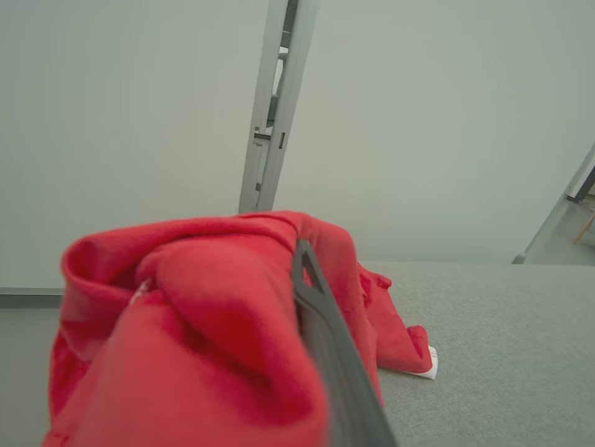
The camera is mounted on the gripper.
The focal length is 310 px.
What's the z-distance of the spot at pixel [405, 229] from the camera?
844 millimeters
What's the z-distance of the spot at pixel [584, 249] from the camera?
1865 millimeters
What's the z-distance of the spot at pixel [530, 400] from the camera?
305 millimeters
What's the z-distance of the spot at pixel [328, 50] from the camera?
600 millimeters
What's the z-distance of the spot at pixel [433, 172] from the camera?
779 millimeters
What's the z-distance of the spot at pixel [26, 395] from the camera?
506 millimeters
